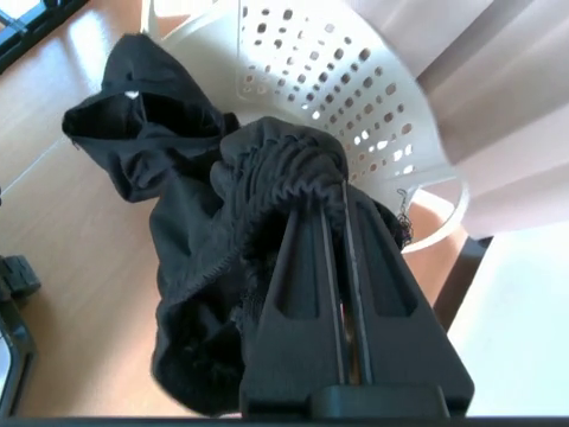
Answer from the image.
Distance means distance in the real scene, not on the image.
How far do you reckon the spot at pixel <103, 140> is from the spot at pixel <481, 298>? -> Just about 69.2 cm.
Please tell me the depth of the spot at pixel <557, 191> as seen from the camera. -> 61.7 cm.
Determine whether the spot at pixel <481, 298> is positioned at a distance of less than 110 cm from the camera. True or false? -> True.
Estimate depth: the spot at pixel <519, 269>. -> About 67.6 cm from the camera.
Looking at this photo, what's the depth of the spot at pixel <561, 402>? -> It's roughly 46.5 cm from the lens.
Checking: how far is the spot at pixel <103, 140> from my camera right now? -> About 45.1 cm from the camera.
How long would a straight line from the spot at pixel <561, 402> to the spot at pixel <127, 355> be? -> Looks like 66.5 cm.
Checking: how far is the spot at pixel <110, 211> from my camera right now? -> 73.1 cm or so.
